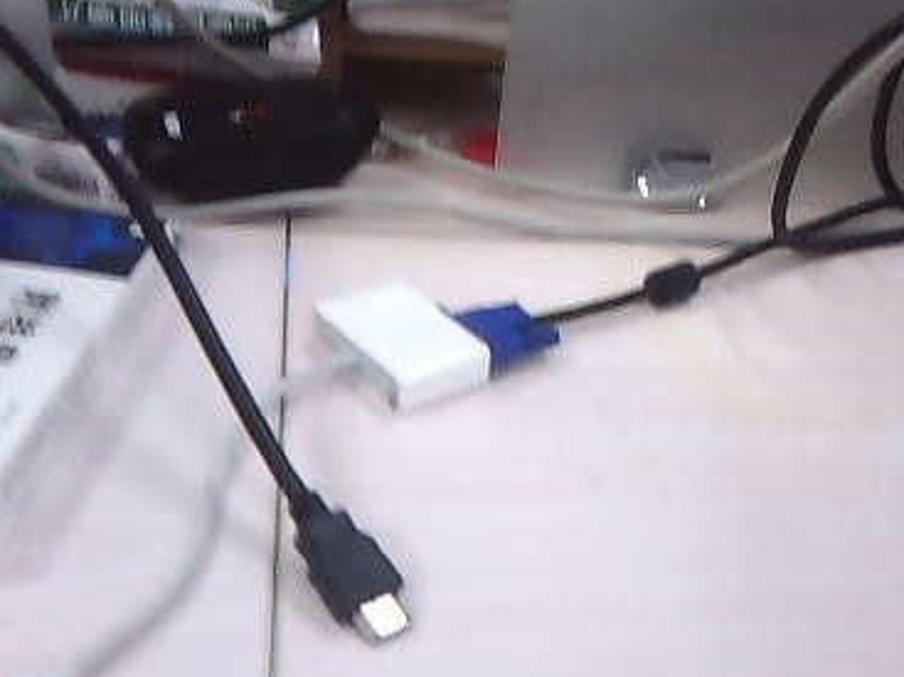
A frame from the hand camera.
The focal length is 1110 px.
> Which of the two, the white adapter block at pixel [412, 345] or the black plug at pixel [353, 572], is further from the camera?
the white adapter block
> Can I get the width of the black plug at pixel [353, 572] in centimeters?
2.0 cm
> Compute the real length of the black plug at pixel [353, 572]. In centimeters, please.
4.4 cm
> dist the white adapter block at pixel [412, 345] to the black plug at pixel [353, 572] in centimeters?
11.9 cm
